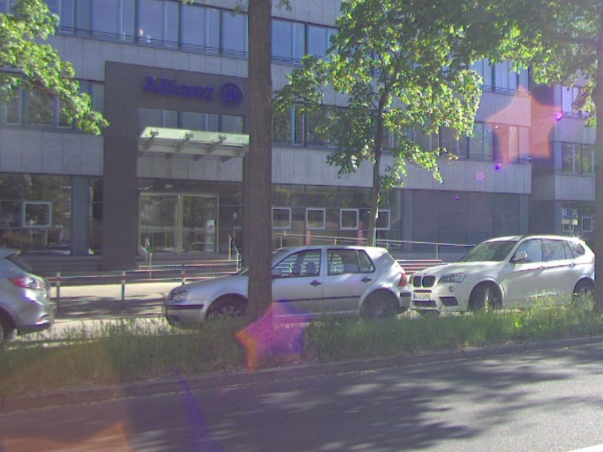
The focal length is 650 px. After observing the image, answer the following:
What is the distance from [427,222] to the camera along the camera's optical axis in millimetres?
33891

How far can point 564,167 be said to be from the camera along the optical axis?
4141 centimetres

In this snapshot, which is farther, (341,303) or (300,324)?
(341,303)

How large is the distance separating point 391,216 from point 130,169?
44.8 ft

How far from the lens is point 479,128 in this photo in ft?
115

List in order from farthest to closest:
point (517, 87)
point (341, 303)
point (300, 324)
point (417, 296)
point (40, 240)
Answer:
point (517, 87) > point (40, 240) > point (341, 303) > point (417, 296) > point (300, 324)

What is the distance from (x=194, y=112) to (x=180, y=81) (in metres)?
3.92

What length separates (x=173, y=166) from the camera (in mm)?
29689

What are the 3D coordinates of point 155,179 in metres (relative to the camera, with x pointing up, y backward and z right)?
(2.10, -32.32, -6.61)

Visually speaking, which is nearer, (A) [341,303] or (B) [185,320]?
(B) [185,320]

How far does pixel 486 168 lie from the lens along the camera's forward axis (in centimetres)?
3497

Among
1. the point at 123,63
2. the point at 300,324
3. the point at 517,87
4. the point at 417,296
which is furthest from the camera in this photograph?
the point at 517,87

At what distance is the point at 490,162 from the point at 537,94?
1055cm

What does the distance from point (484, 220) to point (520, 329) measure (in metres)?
26.7

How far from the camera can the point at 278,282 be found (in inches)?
417

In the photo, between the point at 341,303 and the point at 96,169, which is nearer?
the point at 341,303

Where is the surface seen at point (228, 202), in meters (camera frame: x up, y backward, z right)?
(1.06, -31.22, -3.23)

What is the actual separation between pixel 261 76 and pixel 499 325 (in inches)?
188

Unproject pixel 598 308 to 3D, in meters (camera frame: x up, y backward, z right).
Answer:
(-1.35, -10.29, 4.97)

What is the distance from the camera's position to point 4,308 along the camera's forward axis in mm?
9305

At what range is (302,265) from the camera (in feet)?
39.3

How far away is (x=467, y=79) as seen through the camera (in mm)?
21907

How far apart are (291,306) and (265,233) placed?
7.24 feet
